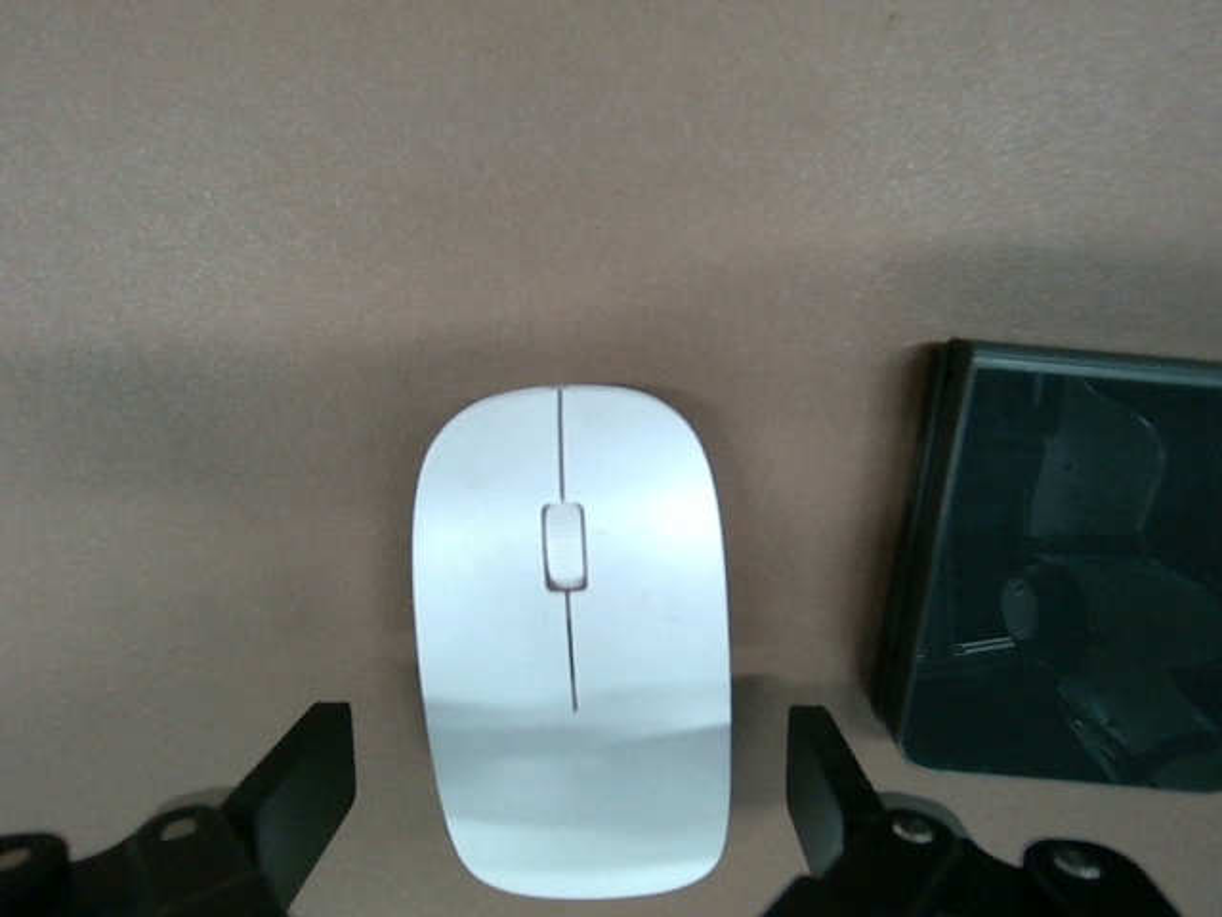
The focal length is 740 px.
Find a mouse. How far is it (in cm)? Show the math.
Position in the image: (569, 606)
Edge pixels: (418, 651), (728, 634)
Span in the image = √((728 - 418)² + (651 - 634)²) = 310 px
Physical span ≈ 5.7 cm
Distance = focal length × physical span / span in the image = 740 × 5.7 / 310 = 13.6 cm
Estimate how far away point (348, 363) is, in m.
0.14
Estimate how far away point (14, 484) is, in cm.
14.8
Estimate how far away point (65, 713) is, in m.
0.16
